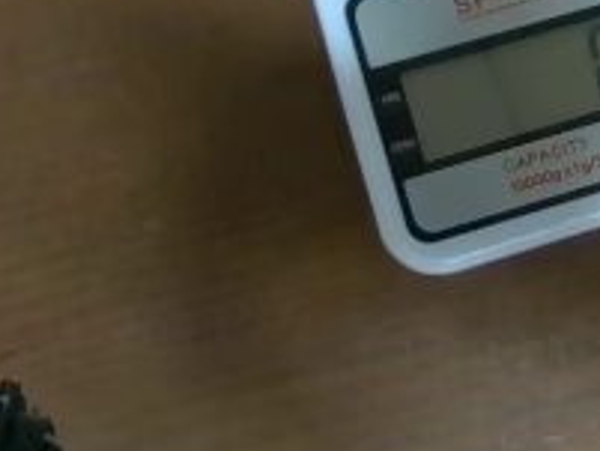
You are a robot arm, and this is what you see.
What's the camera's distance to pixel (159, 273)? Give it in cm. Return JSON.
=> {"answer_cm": 22.5}
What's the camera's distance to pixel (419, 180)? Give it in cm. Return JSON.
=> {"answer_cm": 20.2}
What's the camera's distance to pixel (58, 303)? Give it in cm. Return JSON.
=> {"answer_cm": 22.8}
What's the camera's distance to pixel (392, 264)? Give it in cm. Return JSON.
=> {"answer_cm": 21.7}
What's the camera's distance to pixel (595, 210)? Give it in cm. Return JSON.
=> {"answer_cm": 19.7}
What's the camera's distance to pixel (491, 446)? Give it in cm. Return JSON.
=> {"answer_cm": 20.7}
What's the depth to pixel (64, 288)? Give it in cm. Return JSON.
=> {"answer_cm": 22.8}
